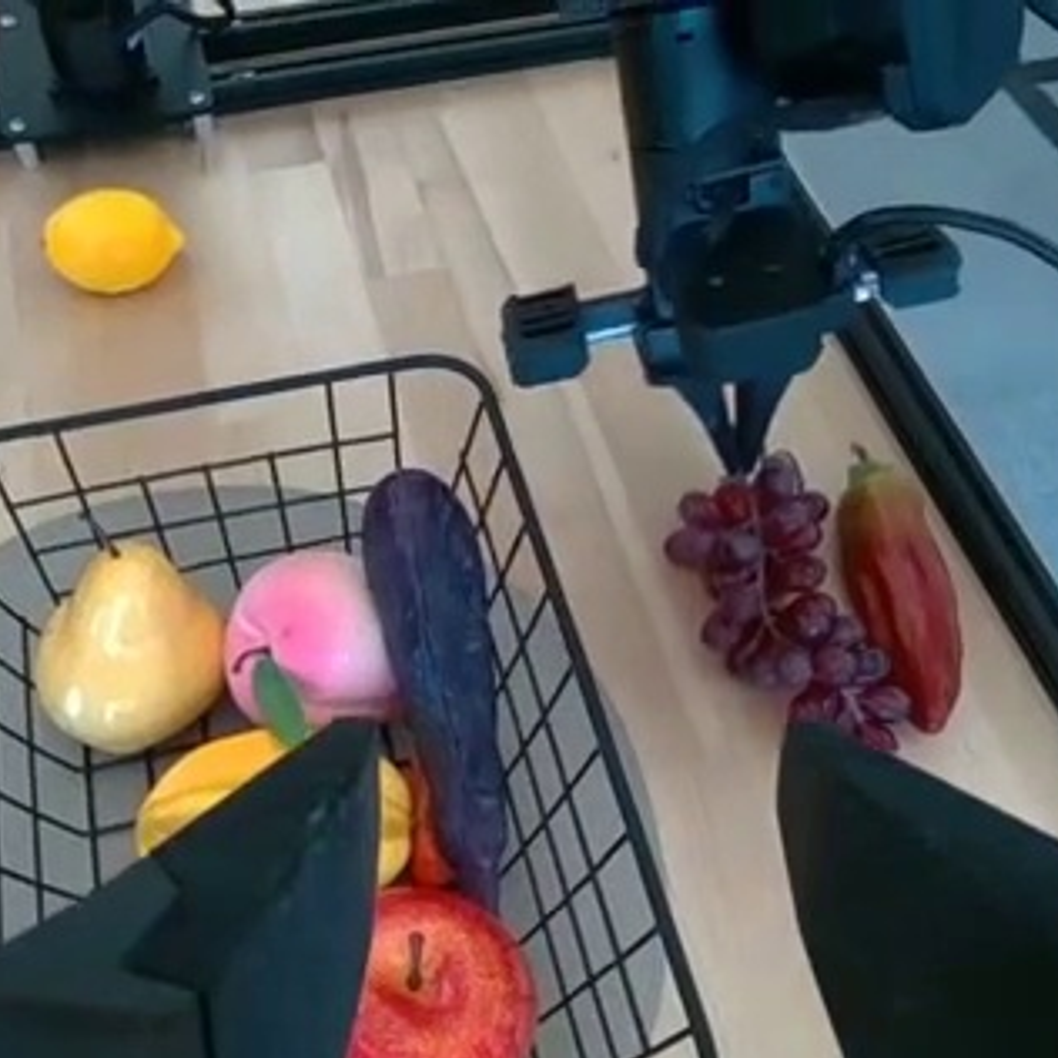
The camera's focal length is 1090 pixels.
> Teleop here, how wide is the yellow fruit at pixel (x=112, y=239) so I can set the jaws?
61 mm.
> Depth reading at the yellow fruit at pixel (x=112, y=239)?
587 mm.
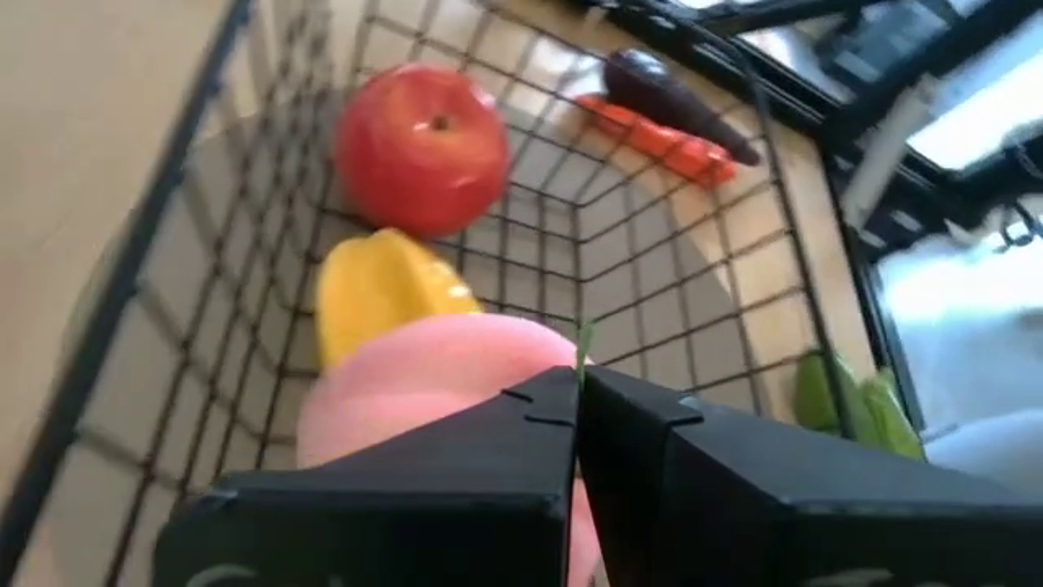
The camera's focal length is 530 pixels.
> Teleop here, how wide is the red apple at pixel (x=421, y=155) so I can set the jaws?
77 mm.
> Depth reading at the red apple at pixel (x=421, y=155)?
224 mm.
